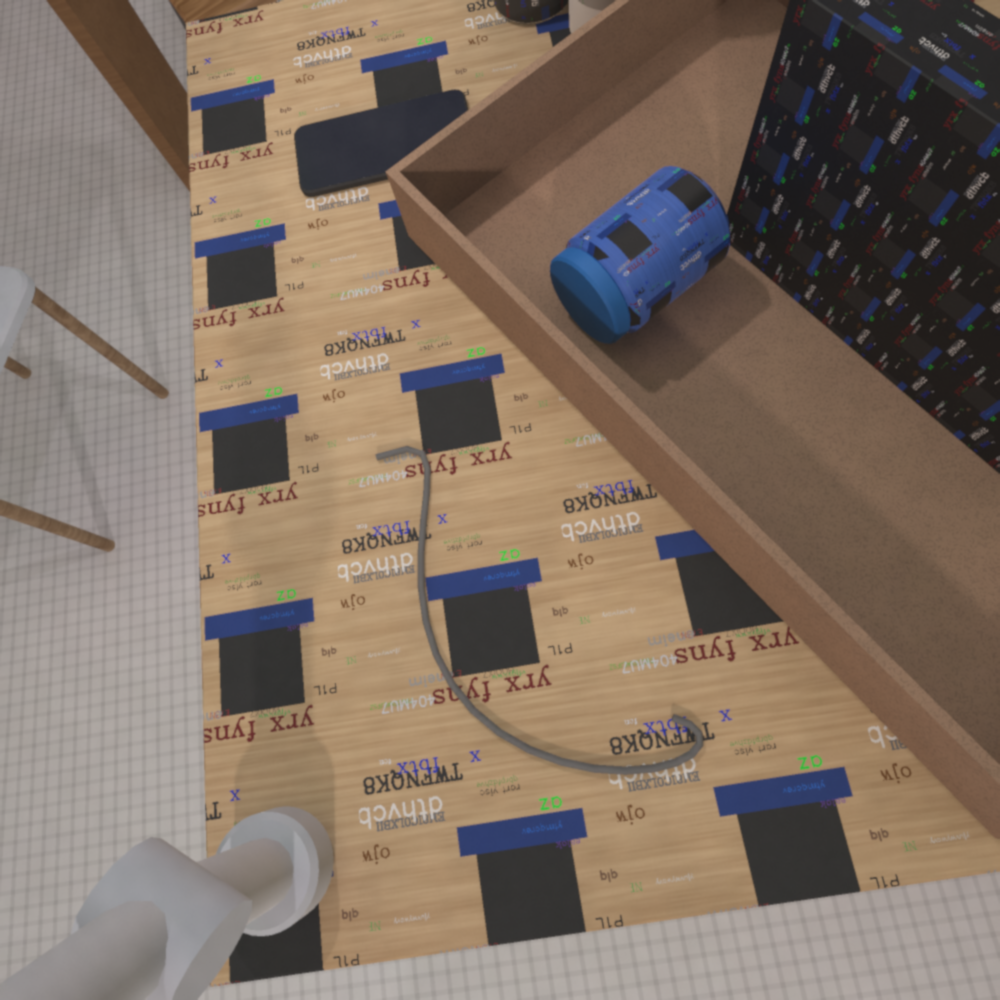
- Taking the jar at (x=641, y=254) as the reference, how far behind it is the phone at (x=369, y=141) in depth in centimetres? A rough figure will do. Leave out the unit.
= 15
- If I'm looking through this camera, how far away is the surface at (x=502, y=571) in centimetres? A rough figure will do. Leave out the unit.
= 50
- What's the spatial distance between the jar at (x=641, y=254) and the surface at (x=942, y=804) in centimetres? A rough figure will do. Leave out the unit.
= 40
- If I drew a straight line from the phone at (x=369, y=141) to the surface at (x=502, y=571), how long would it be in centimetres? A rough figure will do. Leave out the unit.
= 41
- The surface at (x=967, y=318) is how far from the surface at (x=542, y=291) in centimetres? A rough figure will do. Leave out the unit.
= 29
